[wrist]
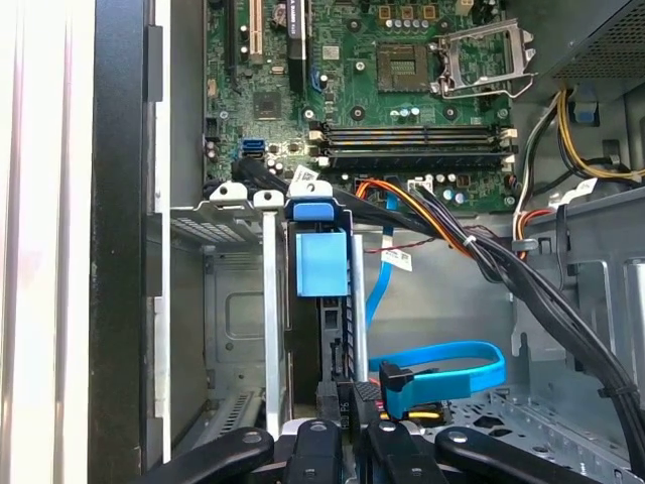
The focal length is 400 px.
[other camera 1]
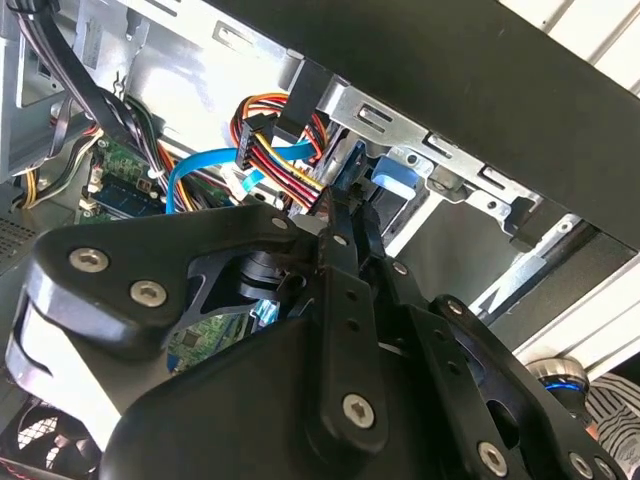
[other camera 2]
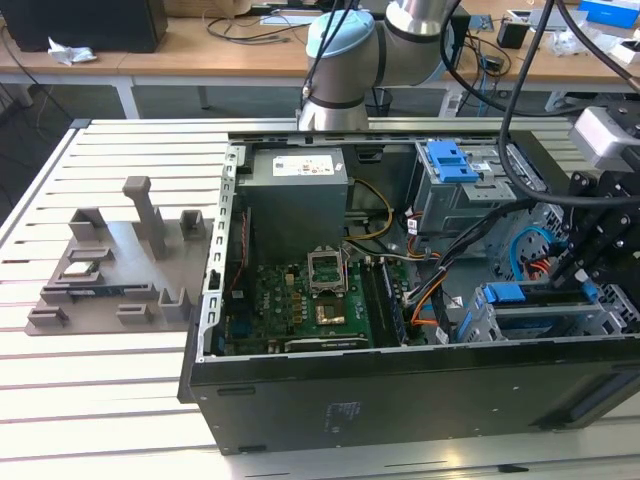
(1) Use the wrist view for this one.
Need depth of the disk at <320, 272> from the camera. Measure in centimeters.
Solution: 16.3 cm
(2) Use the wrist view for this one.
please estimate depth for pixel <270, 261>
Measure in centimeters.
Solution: 16.6 cm
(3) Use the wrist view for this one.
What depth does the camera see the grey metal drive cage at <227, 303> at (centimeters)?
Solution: 31.3 cm
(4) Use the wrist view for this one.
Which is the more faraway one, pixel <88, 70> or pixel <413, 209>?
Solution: pixel <88, 70>
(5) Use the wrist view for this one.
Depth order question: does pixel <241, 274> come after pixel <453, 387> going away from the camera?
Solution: yes
